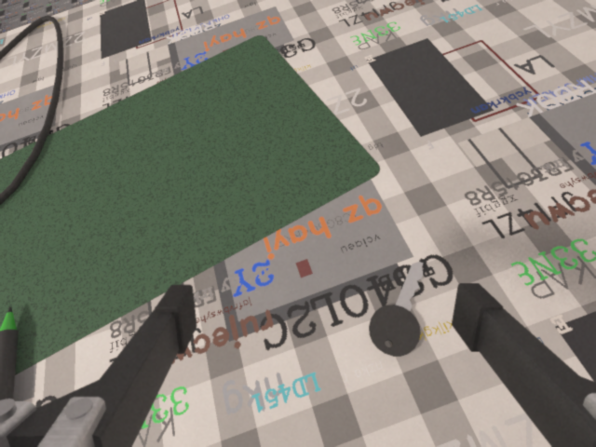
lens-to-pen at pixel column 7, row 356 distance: 213 mm
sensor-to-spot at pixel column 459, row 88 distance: 271 mm
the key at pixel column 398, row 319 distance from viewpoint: 192 mm
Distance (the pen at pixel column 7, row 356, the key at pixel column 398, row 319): 241 mm
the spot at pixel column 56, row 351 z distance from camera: 219 mm
